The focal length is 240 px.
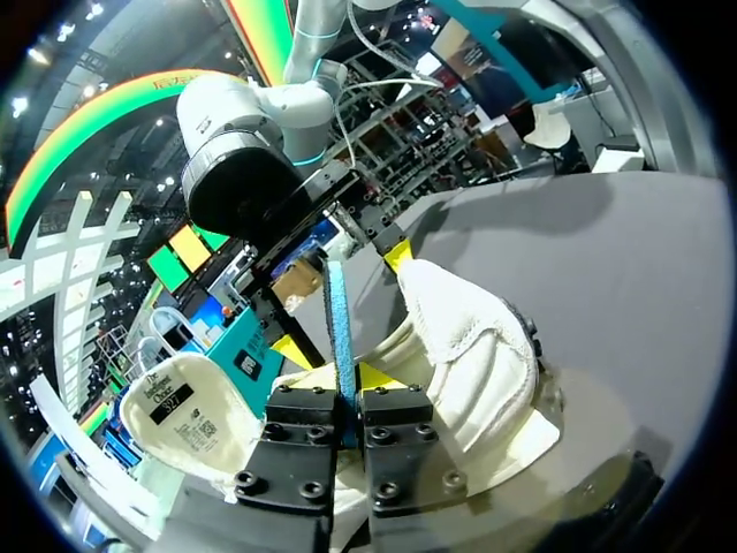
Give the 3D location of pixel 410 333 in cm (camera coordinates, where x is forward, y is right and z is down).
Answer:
(13.1, 2.8, 3.2)

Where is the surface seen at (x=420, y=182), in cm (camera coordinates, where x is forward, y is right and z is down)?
(219.0, 58.7, -89.8)

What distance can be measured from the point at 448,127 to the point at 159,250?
768.7 cm

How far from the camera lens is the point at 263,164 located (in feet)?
0.418

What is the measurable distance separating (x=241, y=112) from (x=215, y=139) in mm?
87

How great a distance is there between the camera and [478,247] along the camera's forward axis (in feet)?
1.015

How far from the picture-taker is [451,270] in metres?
0.318

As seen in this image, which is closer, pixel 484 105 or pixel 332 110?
pixel 332 110

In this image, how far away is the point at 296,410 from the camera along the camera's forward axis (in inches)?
2.61

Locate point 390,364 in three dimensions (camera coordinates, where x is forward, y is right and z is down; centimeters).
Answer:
(14.1, 1.9, 5.4)

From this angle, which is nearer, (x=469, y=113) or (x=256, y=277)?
(x=256, y=277)

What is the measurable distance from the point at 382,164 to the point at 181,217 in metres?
6.992

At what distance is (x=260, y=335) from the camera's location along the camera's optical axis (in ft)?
1.682

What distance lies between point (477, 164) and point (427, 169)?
881 millimetres

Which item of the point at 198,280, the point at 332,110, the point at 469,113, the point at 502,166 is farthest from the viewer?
the point at 198,280

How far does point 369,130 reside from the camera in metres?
2.024

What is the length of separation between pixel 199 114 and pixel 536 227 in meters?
0.390

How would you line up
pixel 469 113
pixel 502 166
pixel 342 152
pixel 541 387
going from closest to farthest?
pixel 541 387 < pixel 342 152 < pixel 502 166 < pixel 469 113

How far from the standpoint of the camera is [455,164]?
7.333 feet

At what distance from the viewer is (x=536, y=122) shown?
136.0 cm

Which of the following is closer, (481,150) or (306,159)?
(306,159)

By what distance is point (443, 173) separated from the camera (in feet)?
7.476

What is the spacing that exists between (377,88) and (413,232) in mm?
2171
